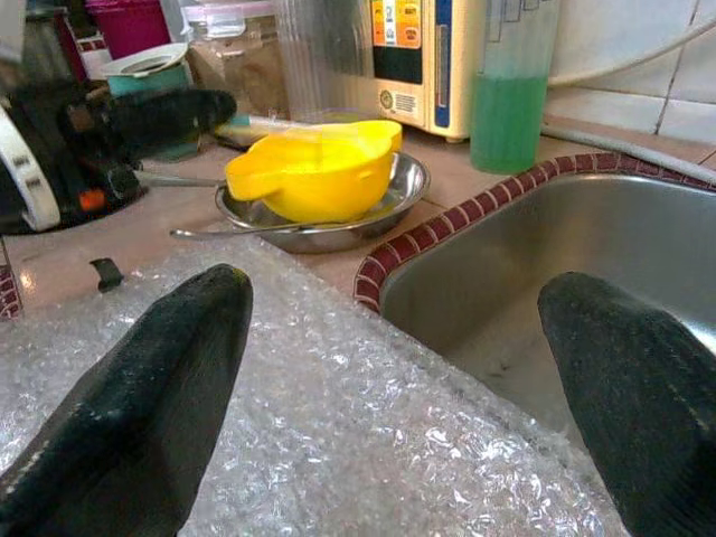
Q: How far away from the viewer does the spot at (653,340) sit?
(A) 4.3 centimeters
(B) 2.7 centimeters
(C) 1.7 centimeters
(D) 6.8 centimeters
A: D
Q: How far is the spot at (566,101) from me, looking through this camera?
(A) 35.2 centimeters
(B) 24.8 centimeters
(C) 50.0 centimeters
A: C
Q: Which is the far one, the spot at (376,293) or the spot at (646,505)?
(A) the spot at (646,505)
(B) the spot at (376,293)
A: B
Q: Is the spot at (326,62) at a shallower depth than the spot at (326,148)?
(A) Yes
(B) No
A: B
Q: Could you check if the spot at (308,313) is closer to the camera than 50 centimeters?
(A) Yes
(B) No
A: A
